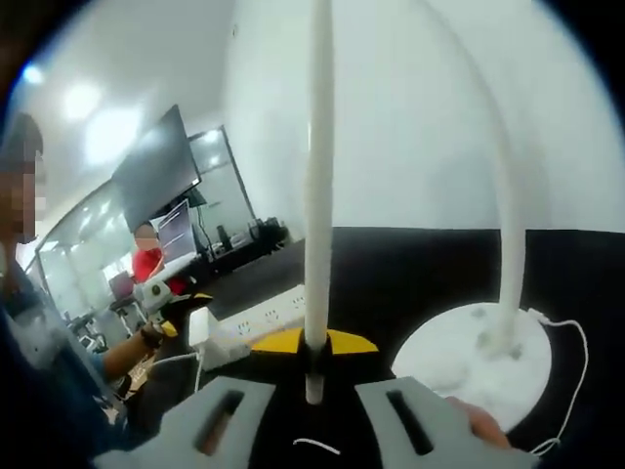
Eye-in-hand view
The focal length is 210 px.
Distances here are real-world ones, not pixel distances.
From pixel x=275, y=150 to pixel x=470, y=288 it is 121.5 cm.
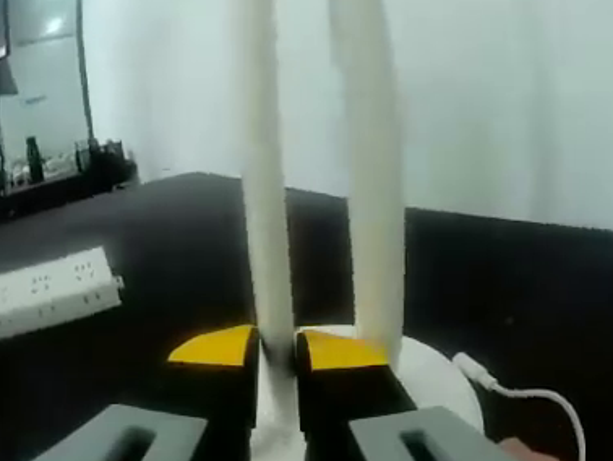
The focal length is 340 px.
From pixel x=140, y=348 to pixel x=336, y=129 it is 38.9 cm.
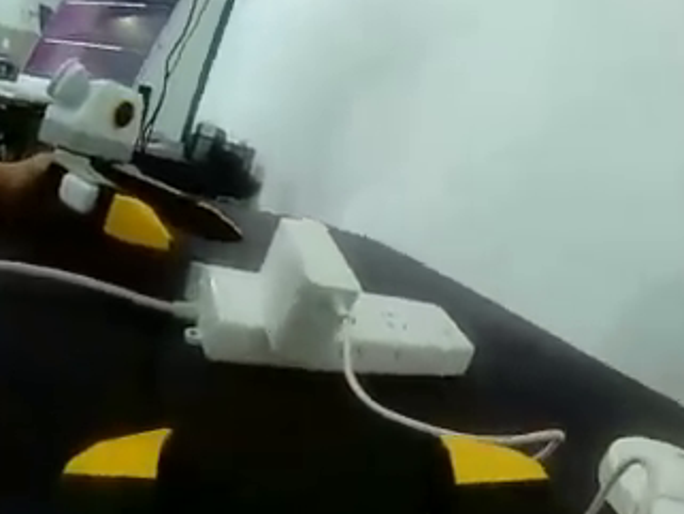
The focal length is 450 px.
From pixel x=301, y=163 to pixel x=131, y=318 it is 113.1 cm.
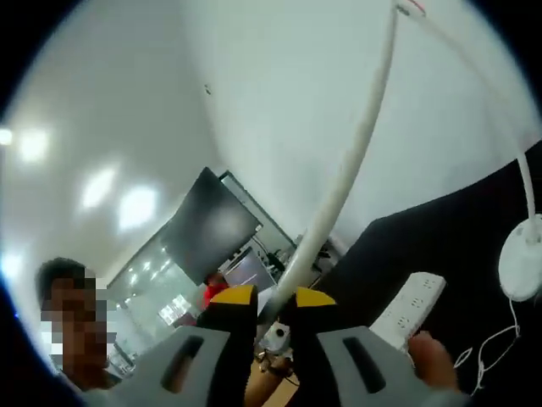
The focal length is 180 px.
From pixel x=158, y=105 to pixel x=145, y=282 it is 336.0 cm.
